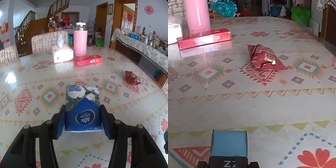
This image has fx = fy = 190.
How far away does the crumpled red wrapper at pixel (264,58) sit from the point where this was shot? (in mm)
The crumpled red wrapper at pixel (264,58) sits 312 mm from the camera.
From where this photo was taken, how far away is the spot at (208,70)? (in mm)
The z-distance from the camera to the spot at (208,70) is 345 mm.
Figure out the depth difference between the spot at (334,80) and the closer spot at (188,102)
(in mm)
The depth offset of the spot at (334,80) relative to the spot at (188,102) is 53 mm.
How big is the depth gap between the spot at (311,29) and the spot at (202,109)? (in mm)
Taking the spot at (202,109) as the reference, the spot at (311,29) is farther away by 2750 mm.
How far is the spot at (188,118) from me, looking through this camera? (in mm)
The spot at (188,118) is at a depth of 232 mm.
